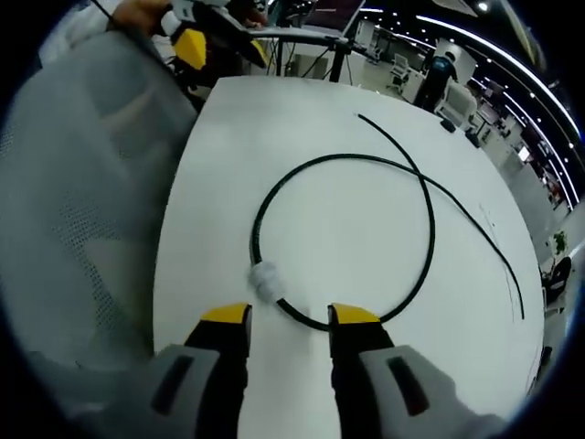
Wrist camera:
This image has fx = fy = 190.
**Question:** Find which of the point at [426, 281] and the point at [299, 149] lies farther from the camera.
a. the point at [426, 281] b. the point at [299, 149]
**Answer:** b. the point at [299, 149]

**Question:** The point at [388, 292] is how far from the camera?
a. 6.4 in b. 3.6 in
**Answer:** a. 6.4 in

**Question:** I'm trying to figure out if the point at [252, 77] or the point at [375, 303] is closer to the camera. Which?
a. the point at [375, 303] b. the point at [252, 77]
**Answer:** a. the point at [375, 303]

**Question:** Please report the distance between the lens and the point at [293, 253].
a. 3.6 in b. 12.7 in c. 6.8 in
**Answer:** c. 6.8 in

**Question:** How far is the point at [412, 243] from where the picture was taken?
a. 7.7 in b. 4.1 in
**Answer:** a. 7.7 in

